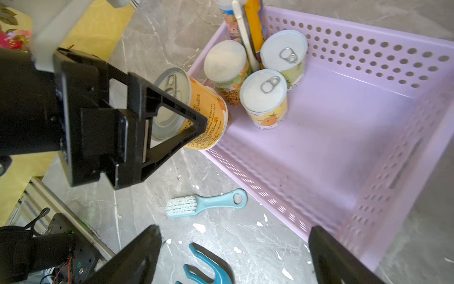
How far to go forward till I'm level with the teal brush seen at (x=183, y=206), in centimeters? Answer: about 15.4 centimeters
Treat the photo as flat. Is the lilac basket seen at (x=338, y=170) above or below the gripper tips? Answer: above
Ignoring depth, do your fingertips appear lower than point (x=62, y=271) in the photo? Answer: no
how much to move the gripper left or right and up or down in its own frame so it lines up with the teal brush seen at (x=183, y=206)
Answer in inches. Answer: 3.6 inches to the left and 5.7 inches down
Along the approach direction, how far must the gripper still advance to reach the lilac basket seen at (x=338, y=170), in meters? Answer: about 0.141 meters
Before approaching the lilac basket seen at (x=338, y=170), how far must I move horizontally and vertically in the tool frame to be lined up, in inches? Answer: 6.4 inches to the right and 2.2 inches down
